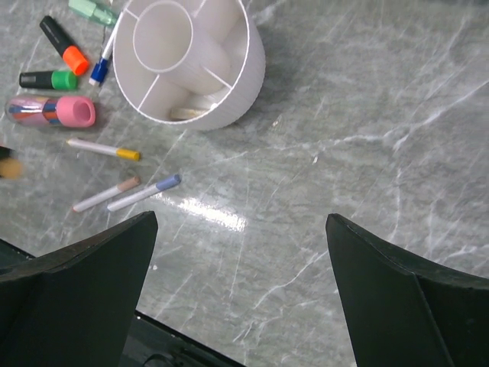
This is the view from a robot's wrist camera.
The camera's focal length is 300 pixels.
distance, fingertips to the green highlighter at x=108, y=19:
40 cm
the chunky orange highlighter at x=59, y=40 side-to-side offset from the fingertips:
27 cm to the left
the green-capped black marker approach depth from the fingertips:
30 cm
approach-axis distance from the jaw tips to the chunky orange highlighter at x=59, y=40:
35 cm
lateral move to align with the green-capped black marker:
26 cm to the left
